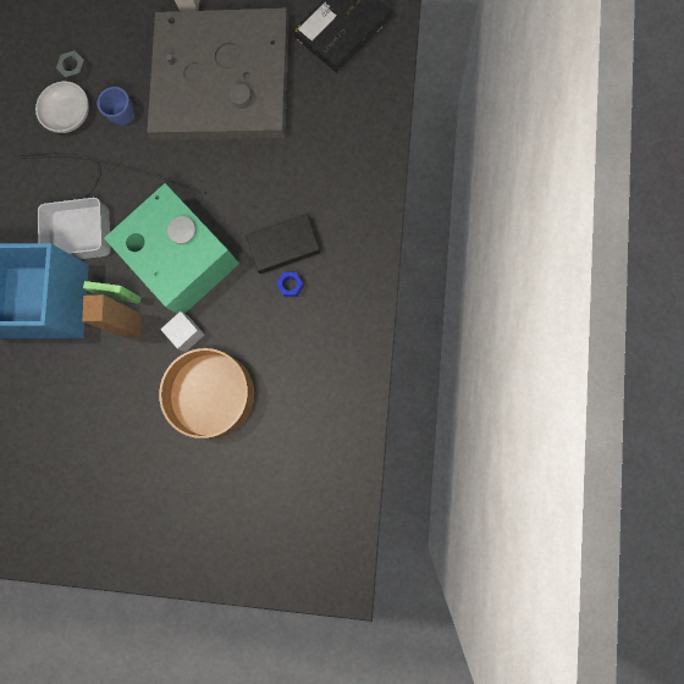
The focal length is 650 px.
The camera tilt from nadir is 10°.
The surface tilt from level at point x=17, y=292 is 0°.
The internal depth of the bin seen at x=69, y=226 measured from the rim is 2.9 cm.
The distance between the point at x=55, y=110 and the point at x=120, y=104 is 10.2 cm.
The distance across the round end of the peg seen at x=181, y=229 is 3.8 cm.
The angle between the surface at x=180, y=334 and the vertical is 89°.
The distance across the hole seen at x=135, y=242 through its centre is 2.7 cm.
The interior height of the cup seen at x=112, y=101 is 3.2 cm.
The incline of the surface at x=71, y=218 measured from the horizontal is 0°.
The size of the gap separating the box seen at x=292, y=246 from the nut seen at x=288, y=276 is 1.3 cm.
